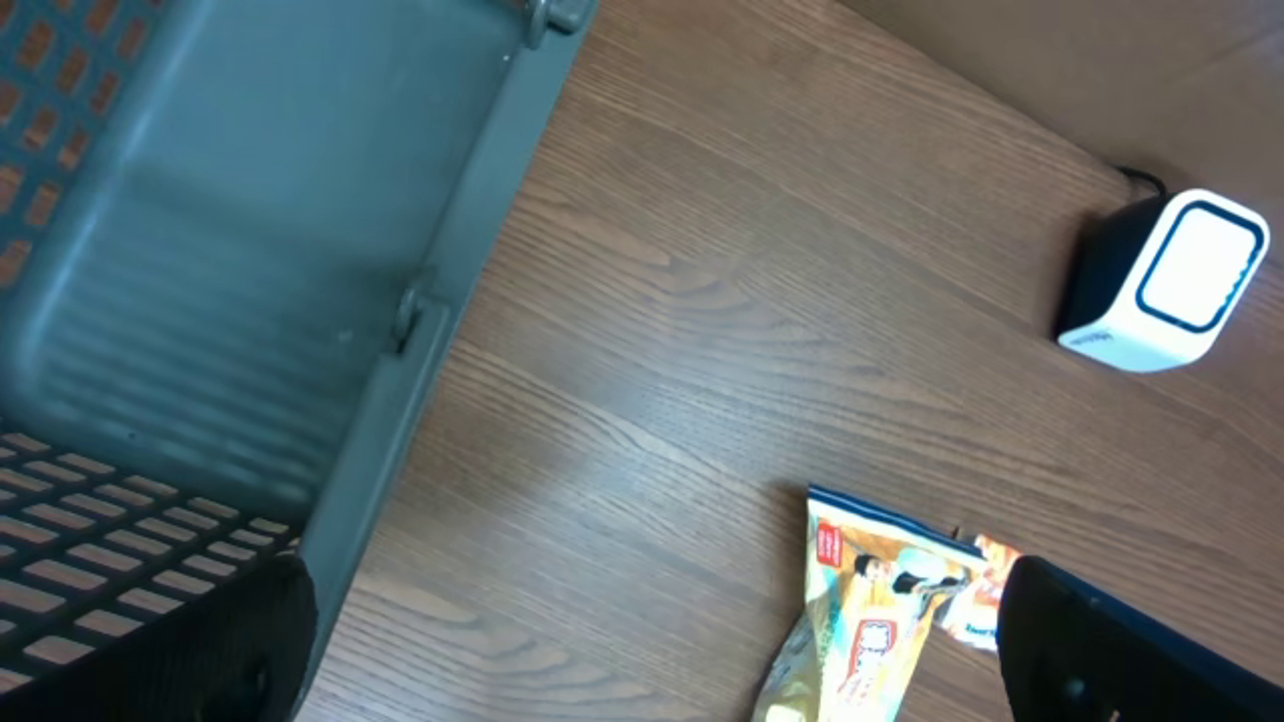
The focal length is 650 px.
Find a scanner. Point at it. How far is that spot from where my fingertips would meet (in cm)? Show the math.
Where the fingertips would meet: at (640, 593), depth ≈ 9.5 cm
Scanner: at (1174, 281), depth ≈ 47.0 cm
Forward = object depth − fingertip depth = 47.0 − 9.5 = 37.5 cm
Right of the fingertips ≈ 38.6 cm
Down from the fingertips ≈ -9.3 cm
Total distance = √(forward² + right² + down²) = √(37.5² + 38.6² + (-9.3)²) = 54.6 cm
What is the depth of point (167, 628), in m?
0.070
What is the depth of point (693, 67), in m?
0.498
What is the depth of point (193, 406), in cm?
41.6
